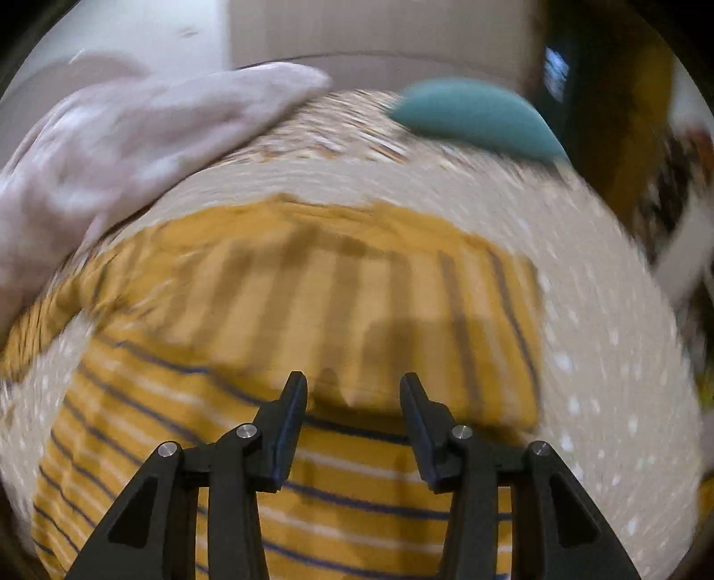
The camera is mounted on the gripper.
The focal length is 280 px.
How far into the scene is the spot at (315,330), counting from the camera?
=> I'd say 17.5 cm.
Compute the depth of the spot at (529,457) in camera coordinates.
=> Maybe 6.1 cm.
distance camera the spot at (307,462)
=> Approximately 13.6 cm.
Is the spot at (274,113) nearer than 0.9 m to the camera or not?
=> yes
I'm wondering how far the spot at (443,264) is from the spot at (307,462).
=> roughly 17.3 cm
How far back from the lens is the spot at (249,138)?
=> Approximately 54.3 cm.
